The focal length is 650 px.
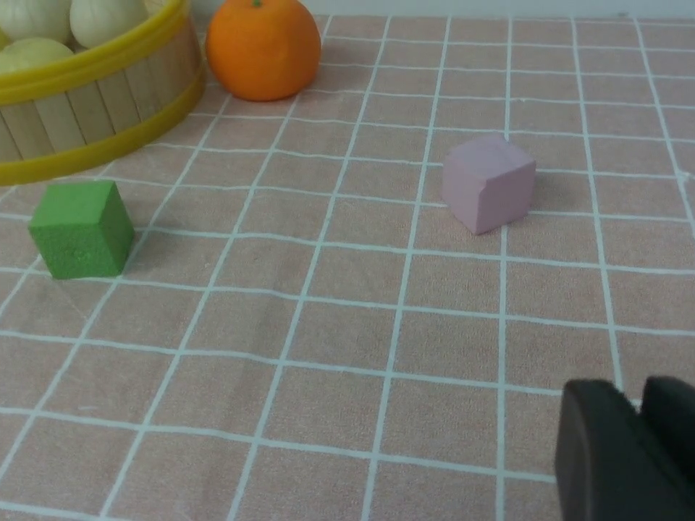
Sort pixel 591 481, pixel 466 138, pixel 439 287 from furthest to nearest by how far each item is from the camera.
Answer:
pixel 466 138, pixel 439 287, pixel 591 481

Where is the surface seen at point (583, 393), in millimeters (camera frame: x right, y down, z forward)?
(40, 22, 110)

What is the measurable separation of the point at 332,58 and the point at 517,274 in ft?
0.791

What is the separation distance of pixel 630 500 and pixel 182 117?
37.9 centimetres

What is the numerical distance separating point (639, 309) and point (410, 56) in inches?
10.22

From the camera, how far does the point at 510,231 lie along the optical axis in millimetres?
320

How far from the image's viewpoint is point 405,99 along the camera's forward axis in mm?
420

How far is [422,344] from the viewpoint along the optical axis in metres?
0.271

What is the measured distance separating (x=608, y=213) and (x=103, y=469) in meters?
0.256

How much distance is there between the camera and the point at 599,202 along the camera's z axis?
0.334 meters

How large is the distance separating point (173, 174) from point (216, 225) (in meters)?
0.054

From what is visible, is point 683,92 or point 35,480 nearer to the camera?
point 35,480

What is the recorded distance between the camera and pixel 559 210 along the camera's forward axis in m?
0.331

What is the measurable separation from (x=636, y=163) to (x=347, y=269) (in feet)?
0.576

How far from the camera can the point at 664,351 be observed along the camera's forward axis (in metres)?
0.263

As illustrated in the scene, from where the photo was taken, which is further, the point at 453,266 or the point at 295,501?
the point at 453,266

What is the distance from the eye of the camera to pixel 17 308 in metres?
0.293

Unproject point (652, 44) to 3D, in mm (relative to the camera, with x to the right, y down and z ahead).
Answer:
(212, -150, 458)

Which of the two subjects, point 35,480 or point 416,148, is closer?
point 35,480

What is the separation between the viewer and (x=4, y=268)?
31.2 cm

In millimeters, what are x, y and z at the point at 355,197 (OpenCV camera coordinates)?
(4, -33, 346)

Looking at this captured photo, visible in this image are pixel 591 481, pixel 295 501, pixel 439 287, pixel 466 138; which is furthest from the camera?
pixel 466 138

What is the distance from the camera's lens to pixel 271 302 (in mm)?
292
